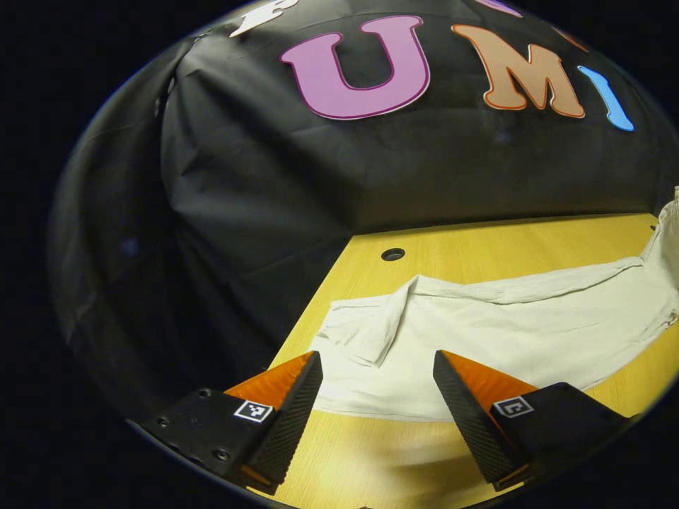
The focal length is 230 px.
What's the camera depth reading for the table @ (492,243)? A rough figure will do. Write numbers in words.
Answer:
Forty centimetres.
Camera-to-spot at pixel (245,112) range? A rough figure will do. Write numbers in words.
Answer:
Thirty-nine centimetres.
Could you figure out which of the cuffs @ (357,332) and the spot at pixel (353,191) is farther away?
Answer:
The spot at pixel (353,191).
